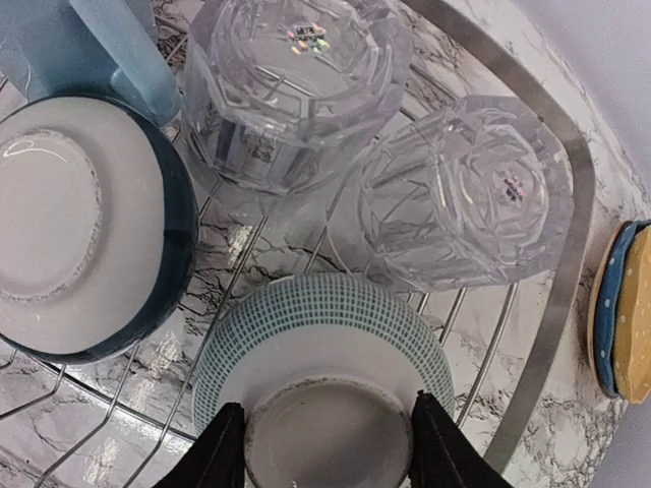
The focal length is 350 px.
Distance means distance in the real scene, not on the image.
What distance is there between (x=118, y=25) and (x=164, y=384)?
176 millimetres

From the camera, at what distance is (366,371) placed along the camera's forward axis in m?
0.10

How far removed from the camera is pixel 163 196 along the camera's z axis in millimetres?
109

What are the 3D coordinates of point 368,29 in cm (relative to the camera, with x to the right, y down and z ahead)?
(1.6, -6.5, 9.4)

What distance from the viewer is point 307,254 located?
202 mm

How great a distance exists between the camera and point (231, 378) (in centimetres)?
9.7

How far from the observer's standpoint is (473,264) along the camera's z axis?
103 mm

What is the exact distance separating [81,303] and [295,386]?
0.231 ft

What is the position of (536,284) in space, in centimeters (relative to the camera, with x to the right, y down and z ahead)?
(18.8, 3.7, 25.9)

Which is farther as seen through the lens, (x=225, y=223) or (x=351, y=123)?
(x=225, y=223)

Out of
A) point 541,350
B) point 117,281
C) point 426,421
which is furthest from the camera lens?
point 541,350

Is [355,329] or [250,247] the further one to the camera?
[250,247]

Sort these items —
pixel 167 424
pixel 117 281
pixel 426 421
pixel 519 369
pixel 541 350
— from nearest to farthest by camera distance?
pixel 426 421 → pixel 117 281 → pixel 541 350 → pixel 167 424 → pixel 519 369

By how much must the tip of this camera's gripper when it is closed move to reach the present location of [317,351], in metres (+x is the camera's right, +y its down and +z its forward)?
(-0.001, -0.021, 0.002)

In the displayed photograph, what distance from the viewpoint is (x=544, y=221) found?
4.21 inches

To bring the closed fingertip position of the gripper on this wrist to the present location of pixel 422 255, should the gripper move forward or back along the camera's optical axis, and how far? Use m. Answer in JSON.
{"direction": "forward", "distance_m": 0.024}

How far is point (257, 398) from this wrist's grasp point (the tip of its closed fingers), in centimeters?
2.0

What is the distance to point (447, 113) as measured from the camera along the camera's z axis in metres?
0.10

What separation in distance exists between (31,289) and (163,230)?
4.9cm

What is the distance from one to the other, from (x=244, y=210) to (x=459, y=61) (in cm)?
21.2

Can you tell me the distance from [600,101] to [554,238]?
38.4cm

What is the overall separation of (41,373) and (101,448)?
0.06m

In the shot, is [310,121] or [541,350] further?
[541,350]

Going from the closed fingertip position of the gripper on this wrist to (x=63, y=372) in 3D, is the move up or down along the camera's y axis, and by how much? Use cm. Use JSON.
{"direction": "down", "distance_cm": 2.4}

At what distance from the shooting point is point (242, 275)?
191 millimetres

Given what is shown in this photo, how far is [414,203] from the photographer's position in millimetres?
108

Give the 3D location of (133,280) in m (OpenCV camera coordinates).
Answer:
(-0.059, 0.012, 0.102)
